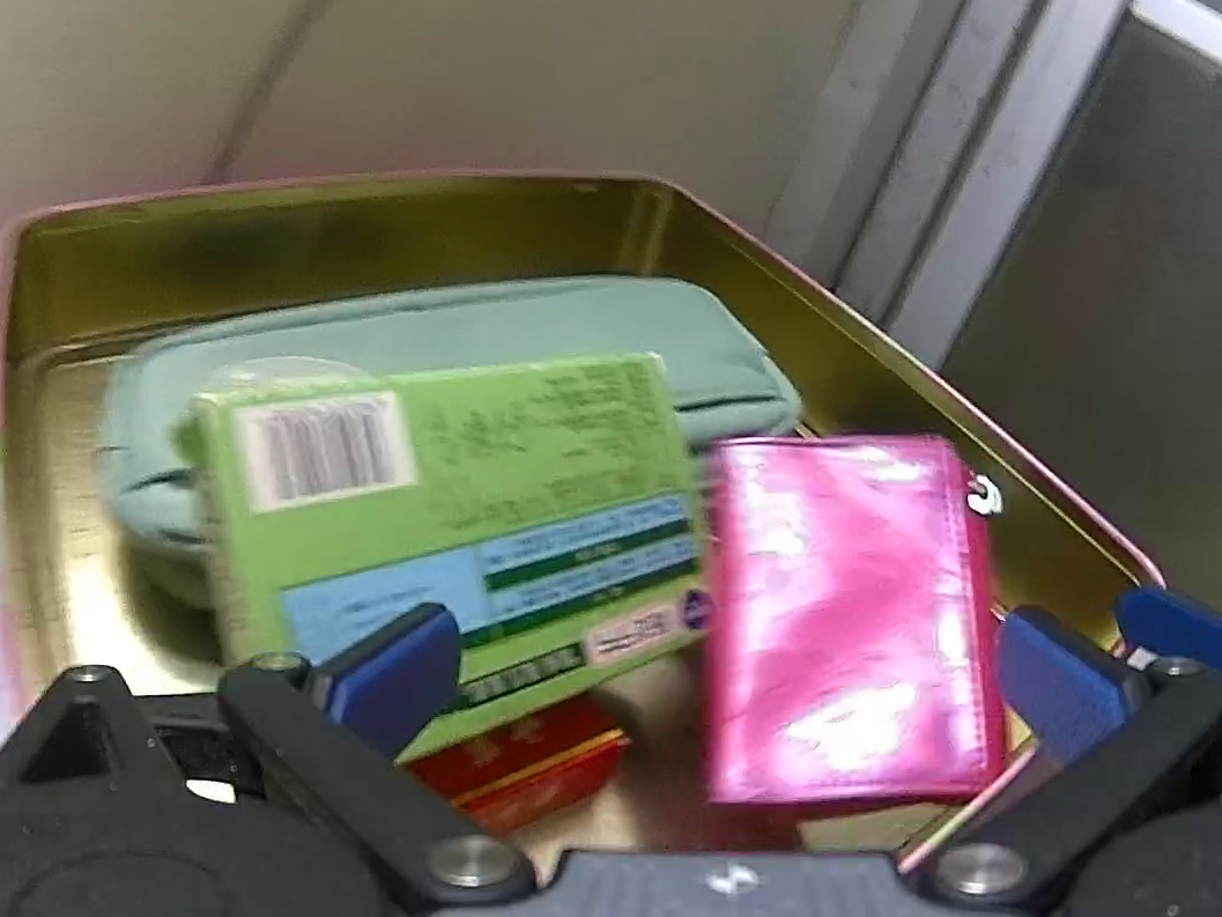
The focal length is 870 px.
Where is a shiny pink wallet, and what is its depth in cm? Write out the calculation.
Location: (846, 618)
Endpoints: (705, 631), (995, 610)
Apparent span = sqrt((995 - 705)**2 + (631 - 610)**2) = 291 px
Actual span ~ 7.1 cm
Depth = focal length * actual span / apparent span = 870 * 7.1 / 291 = 21.2 cm
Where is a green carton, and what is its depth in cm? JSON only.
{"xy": [447, 514], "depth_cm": 18.4}
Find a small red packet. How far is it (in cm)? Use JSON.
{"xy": [528, 756], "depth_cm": 19.0}
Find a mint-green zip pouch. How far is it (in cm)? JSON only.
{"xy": [471, 328], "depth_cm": 26.7}
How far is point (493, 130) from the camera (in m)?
0.396
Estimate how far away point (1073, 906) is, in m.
0.053
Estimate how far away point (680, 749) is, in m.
0.229
